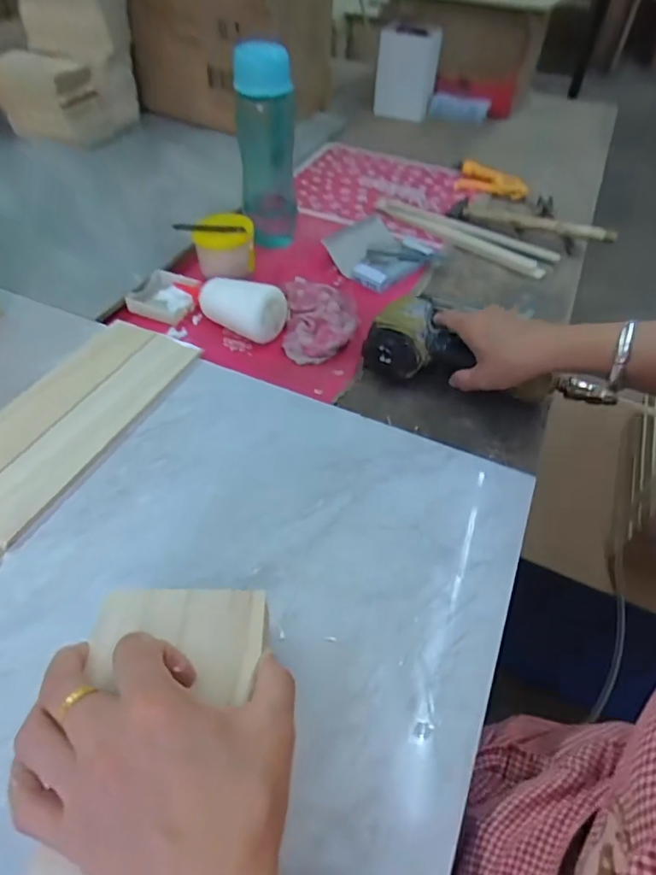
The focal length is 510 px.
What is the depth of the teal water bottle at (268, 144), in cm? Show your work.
Endpoints: (259, 39), (276, 249)
Actual span ≈ 27.5 cm
Span in the image = √((276 − 259)² + (249 − 39)²) = 211 px
Depth = focal length × actual span ÷ span in the image = 510 × 27.5 ÷ 211 = 66.5 cm
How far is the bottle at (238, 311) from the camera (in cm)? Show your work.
Endpoints: (202, 285), (285, 324)
Actual span ≈ 11.1 cm
Span in the image = √((285 − 202)² + (324 − 285)²) = 92 px
Depth = focal length × actual span ÷ span in the image = 510 × 11.1 ÷ 92 = 61.5 cm
